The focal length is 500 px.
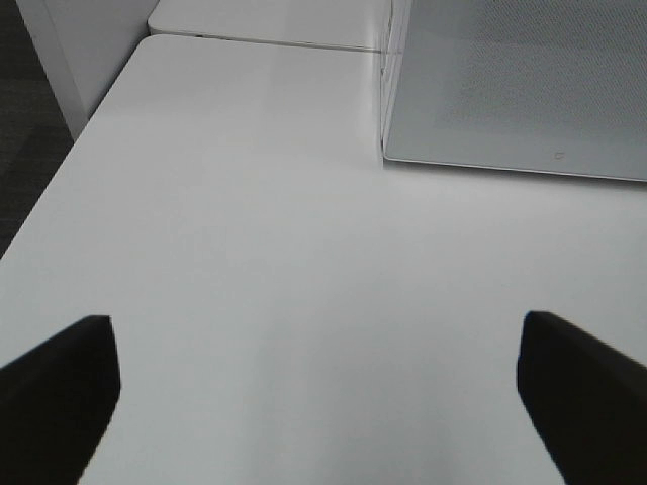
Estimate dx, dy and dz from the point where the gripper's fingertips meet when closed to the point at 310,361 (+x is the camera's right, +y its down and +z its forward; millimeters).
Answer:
(-8, 75, 259)

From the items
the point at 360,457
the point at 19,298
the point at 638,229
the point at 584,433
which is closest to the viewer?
the point at 584,433

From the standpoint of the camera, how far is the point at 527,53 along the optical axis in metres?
0.419

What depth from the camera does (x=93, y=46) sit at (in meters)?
0.582

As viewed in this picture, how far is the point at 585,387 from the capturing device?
9.6 cm

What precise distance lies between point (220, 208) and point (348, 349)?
0.621ft

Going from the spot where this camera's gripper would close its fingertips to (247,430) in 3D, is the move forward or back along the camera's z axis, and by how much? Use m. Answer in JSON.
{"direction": "forward", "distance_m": 0.222}

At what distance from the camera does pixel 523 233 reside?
47.4cm

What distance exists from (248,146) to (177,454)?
32.1 centimetres

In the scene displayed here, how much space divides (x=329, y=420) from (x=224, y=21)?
600 mm

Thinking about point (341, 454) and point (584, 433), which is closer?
point (584, 433)

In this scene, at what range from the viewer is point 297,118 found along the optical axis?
0.585 metres

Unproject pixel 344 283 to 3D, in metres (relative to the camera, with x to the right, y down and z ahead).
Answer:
(0.020, 0.054, 0.430)

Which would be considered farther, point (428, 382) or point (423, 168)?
point (423, 168)

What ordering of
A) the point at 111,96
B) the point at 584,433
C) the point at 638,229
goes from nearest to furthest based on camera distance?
1. the point at 584,433
2. the point at 638,229
3. the point at 111,96

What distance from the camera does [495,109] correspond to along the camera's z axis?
1.519ft

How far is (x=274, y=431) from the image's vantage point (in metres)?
0.343

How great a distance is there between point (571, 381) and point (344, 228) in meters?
0.374

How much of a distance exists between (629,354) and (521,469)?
0.138 metres

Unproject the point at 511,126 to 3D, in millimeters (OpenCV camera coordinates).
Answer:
(180, -89, 476)

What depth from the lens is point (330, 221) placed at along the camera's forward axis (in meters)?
0.477

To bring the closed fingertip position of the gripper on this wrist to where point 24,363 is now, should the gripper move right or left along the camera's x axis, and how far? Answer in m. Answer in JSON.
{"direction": "left", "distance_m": 0.054}

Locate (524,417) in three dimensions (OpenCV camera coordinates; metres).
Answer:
(0.143, 0.140, 0.356)

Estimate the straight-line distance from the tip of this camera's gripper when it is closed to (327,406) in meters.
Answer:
0.256

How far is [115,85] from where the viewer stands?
619 millimetres

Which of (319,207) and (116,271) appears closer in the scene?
(116,271)

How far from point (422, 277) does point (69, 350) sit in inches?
14.40
